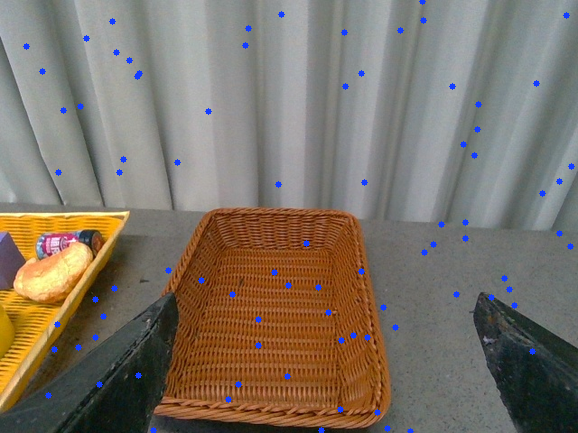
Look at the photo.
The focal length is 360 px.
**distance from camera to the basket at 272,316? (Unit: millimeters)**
458 mm

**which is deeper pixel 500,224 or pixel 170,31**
pixel 500,224

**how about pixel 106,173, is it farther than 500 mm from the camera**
yes

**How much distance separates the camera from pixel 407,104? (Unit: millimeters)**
627 mm

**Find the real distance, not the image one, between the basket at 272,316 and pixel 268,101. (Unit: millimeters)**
367 mm

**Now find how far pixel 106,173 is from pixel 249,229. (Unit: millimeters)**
337 mm

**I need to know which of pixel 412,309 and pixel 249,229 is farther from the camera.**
pixel 249,229

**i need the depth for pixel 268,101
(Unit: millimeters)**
621 mm

